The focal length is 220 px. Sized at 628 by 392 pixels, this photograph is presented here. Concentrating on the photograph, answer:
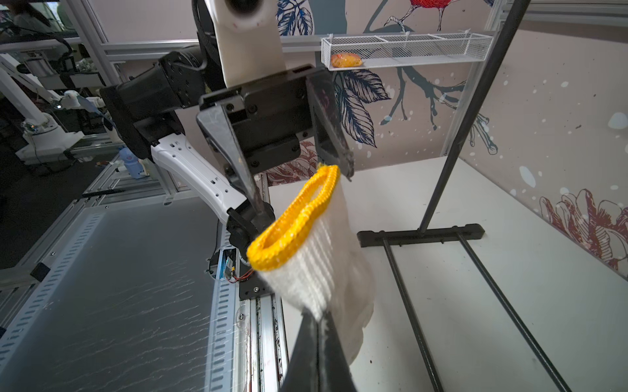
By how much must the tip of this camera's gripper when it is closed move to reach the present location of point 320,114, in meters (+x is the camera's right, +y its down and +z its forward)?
(0.003, -0.108, 0.076)

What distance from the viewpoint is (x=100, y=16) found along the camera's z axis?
458 millimetres

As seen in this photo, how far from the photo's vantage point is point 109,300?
0.45 meters

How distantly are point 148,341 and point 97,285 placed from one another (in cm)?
20.3

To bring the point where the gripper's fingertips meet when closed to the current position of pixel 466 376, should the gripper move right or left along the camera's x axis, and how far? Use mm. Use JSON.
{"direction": "right", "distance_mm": 240}

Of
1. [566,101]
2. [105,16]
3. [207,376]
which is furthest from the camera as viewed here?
[566,101]

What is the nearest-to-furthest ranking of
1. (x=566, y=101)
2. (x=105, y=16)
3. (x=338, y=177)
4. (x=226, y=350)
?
1. (x=338, y=177)
2. (x=226, y=350)
3. (x=105, y=16)
4. (x=566, y=101)

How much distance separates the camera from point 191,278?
48.4 cm

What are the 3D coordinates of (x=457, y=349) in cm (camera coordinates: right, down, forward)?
(24.4, 24.9, 37.6)

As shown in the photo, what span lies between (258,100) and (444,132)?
88.9 centimetres

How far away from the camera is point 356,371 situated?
35.9 centimetres

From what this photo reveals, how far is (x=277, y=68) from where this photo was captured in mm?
184

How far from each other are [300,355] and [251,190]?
0.351 feet

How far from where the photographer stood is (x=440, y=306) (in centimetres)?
43.1

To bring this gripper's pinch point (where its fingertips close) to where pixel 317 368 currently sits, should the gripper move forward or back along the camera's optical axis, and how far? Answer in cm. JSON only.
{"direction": "back", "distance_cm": 3.2}

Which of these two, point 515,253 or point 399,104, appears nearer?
point 515,253

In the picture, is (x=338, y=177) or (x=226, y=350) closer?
(x=338, y=177)

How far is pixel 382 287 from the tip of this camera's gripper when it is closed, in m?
0.41

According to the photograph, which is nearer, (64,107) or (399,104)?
(399,104)

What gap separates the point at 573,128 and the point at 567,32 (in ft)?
0.71

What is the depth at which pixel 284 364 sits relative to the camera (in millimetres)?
66

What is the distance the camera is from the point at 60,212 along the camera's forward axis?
0.65 m

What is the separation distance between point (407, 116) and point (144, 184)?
934 millimetres

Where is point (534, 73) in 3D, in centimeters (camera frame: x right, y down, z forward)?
(60.6, -31.0, 60.7)

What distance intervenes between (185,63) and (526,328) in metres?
0.66

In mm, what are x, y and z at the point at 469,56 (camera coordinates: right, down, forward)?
(436, -362, 622)

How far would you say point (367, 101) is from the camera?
2.344 feet
